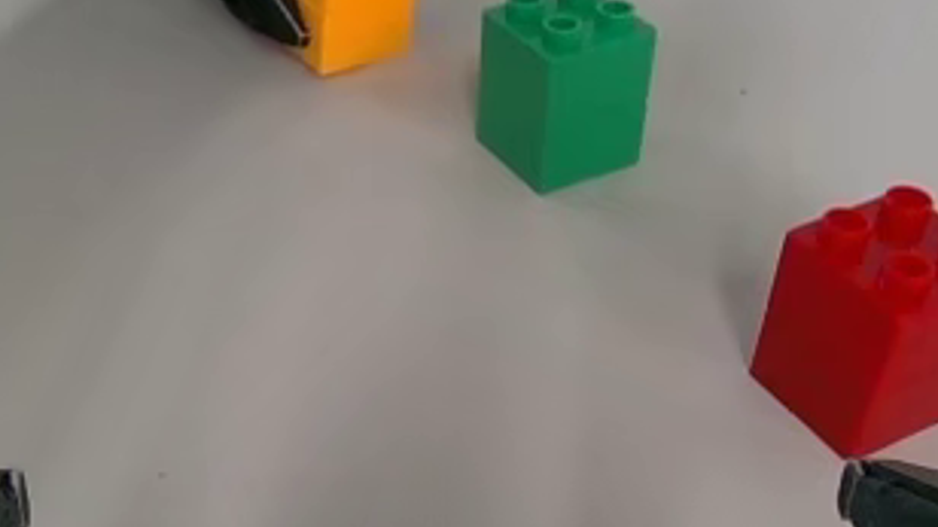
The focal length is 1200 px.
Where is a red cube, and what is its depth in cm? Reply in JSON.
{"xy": [887, 318], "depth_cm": 21.8}
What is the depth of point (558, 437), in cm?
24.7
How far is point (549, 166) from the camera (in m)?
0.305
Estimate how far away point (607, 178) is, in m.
0.315
